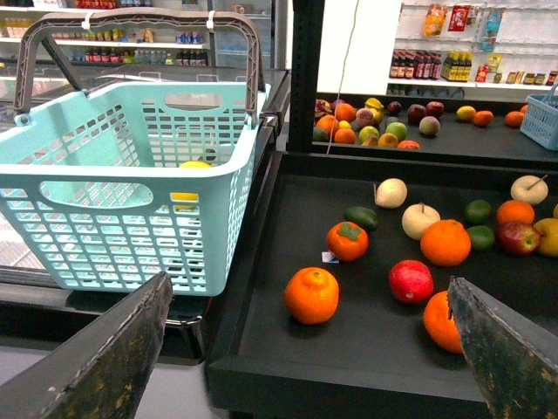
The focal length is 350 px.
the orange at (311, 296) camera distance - 53 cm
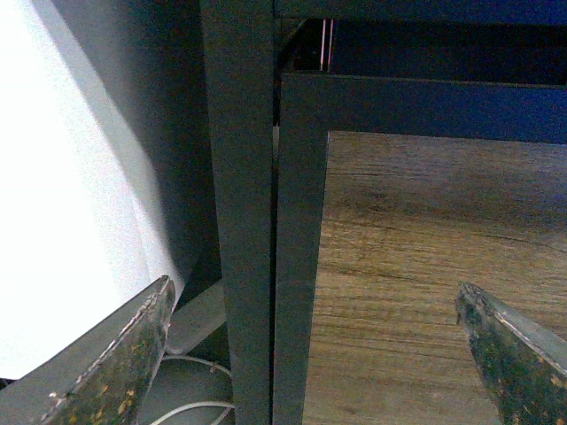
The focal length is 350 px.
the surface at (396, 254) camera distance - 24 cm
